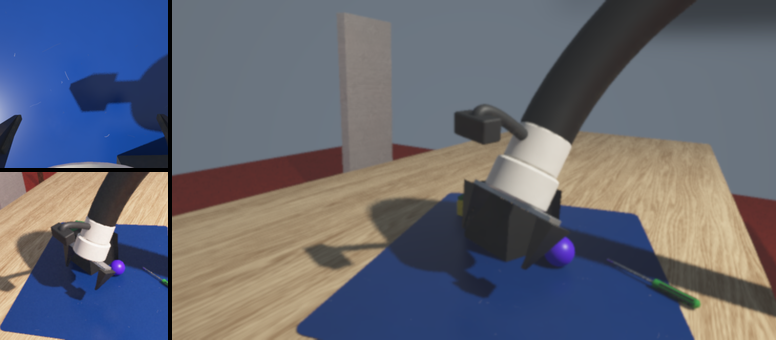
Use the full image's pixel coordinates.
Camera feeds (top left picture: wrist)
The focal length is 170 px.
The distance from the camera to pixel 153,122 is one hundred eighty-seven millimetres.
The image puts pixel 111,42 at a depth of one hundred seventy-eight millimetres.
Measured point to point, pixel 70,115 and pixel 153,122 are ninety millimetres apart.
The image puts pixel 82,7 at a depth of one hundred seventy-three millimetres.
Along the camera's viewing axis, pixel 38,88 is one hundred seventy-eight millimetres out.
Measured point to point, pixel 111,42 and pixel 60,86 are sixty-eight millimetres apart.
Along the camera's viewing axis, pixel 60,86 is one hundred seventy-nine millimetres out.
